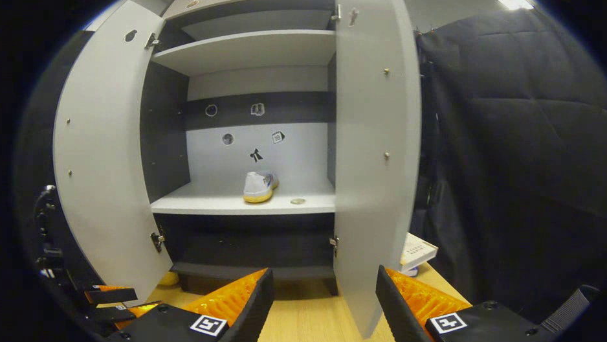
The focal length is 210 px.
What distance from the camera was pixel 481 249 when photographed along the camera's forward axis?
57.4 cm

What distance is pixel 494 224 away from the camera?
53.0 centimetres

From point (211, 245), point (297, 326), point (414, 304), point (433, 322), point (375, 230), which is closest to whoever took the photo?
point (433, 322)

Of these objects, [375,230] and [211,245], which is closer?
[375,230]

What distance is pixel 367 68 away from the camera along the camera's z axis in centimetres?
21.6

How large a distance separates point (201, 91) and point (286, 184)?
484mm

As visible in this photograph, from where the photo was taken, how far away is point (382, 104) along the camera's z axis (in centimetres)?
18.9

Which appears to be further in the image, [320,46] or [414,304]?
[320,46]

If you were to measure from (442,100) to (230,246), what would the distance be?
1.156 meters

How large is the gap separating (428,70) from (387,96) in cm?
107.8

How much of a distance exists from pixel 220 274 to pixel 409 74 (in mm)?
557

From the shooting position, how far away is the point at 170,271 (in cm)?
40.8

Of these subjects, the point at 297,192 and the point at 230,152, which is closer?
the point at 297,192

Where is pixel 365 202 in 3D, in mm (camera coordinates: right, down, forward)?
(78, 44, 247)

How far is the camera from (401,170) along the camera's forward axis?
16.1 centimetres

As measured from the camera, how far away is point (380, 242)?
20.1cm

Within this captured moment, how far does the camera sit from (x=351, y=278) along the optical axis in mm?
314

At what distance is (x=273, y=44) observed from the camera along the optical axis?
0.433m

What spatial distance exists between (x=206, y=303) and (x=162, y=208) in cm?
42.5

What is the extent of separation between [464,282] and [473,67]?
3.759 feet

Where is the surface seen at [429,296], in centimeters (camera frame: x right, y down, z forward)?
(6.8, 7.9, 7.8)

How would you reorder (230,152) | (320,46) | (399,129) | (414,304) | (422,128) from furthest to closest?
(422,128)
(230,152)
(320,46)
(399,129)
(414,304)

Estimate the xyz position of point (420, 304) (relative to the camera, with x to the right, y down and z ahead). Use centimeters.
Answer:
(6.1, 8.0, 7.4)
